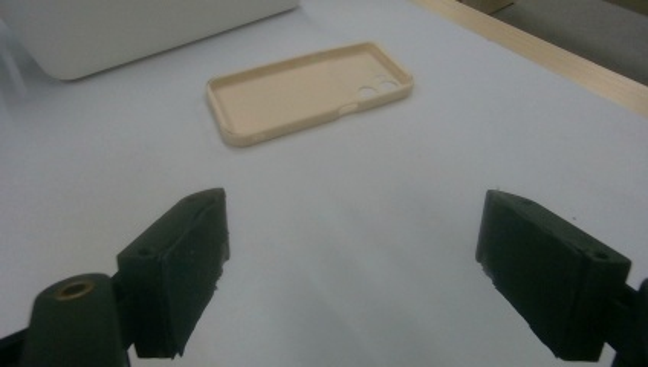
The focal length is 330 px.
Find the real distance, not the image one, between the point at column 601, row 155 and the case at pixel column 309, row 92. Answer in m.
0.234 m or so.
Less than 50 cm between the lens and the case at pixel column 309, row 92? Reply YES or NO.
YES
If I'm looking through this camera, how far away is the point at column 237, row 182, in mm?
Approximately 226 mm.
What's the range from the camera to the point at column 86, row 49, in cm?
Roughly 27.4 cm.
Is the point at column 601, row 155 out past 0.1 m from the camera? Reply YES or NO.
YES
